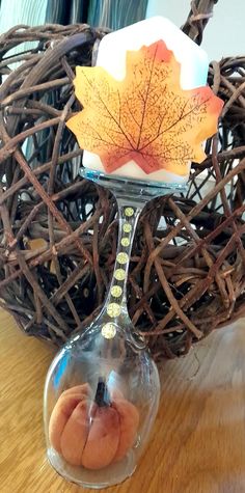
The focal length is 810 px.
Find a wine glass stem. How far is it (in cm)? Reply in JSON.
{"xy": [123, 258], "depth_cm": 49.8}
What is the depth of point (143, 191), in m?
0.473
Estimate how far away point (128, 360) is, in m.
0.518
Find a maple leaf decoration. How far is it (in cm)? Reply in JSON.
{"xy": [143, 113], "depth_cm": 45.6}
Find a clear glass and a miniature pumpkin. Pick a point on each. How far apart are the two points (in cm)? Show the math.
Clear glass: pixel (106, 374), depth ≈ 51.6 cm
Miniature pumpkin: pixel (92, 427), depth ≈ 49.3 cm
Gap in the image plane ≈ 3.0 cm
Depth gap = 51.6 - 49.3 = 2.3 cm
Straight-line distance = √(gap in the image plane² + depth gap²) = √(3.0² + 2.3²) = 3.8 cm
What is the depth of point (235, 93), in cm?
51.5
